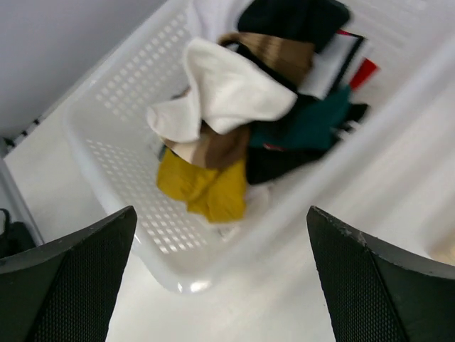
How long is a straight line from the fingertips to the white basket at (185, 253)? 131 mm
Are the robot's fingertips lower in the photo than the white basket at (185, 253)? no
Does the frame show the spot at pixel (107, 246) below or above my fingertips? below
